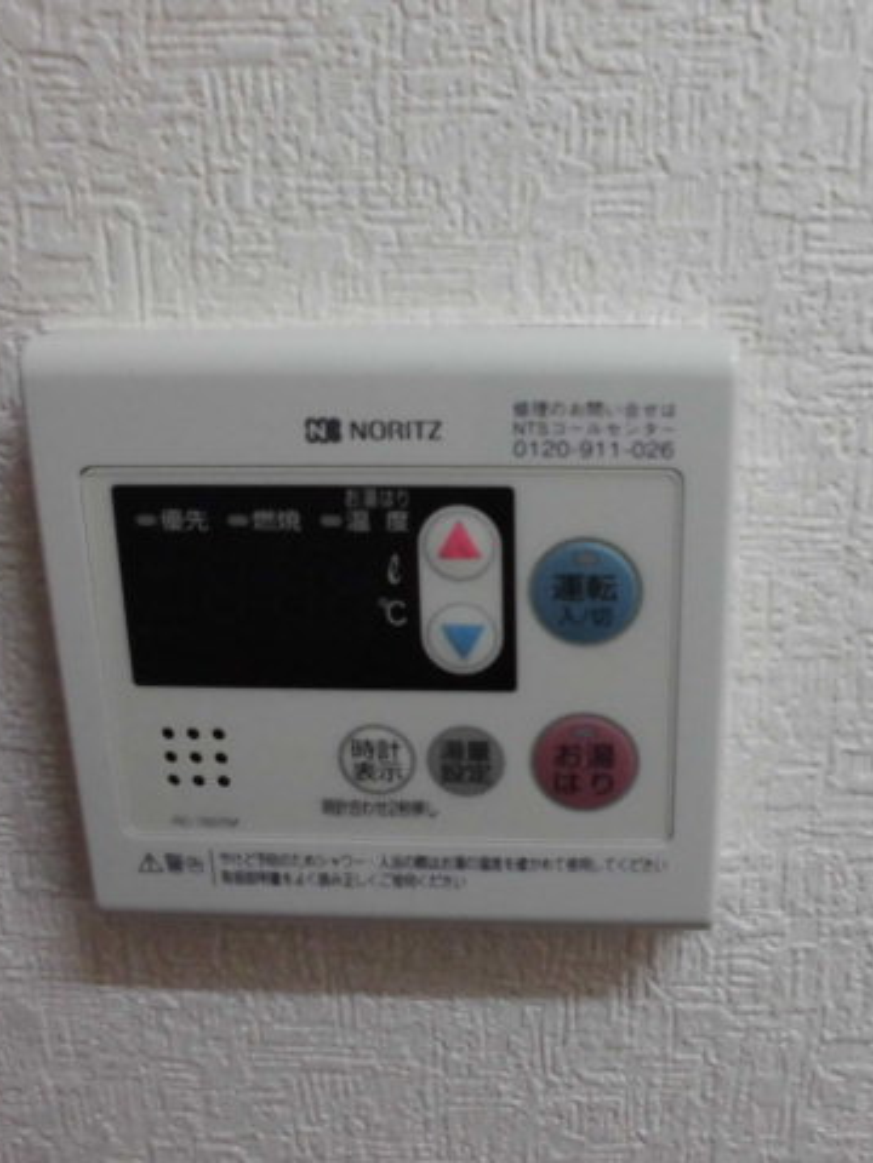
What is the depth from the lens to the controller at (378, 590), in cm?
23.4
